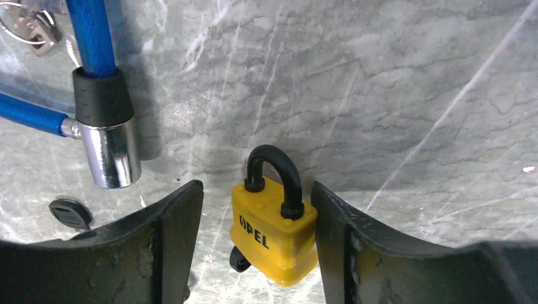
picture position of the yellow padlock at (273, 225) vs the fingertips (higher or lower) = Lower.
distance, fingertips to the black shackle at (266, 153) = 1.2 inches.
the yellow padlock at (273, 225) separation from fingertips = 1.3 inches.
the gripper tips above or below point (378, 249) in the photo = Above.
